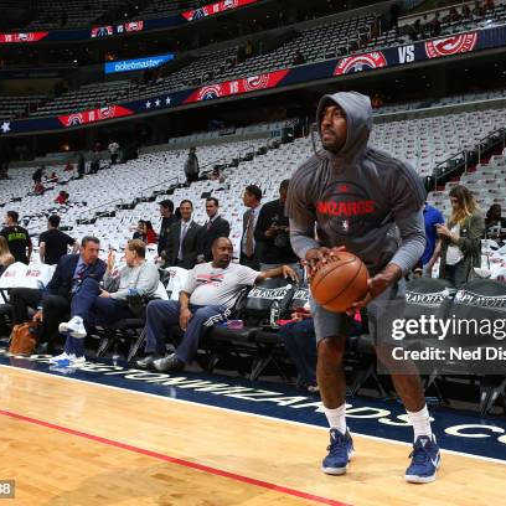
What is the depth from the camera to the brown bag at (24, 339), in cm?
711.3
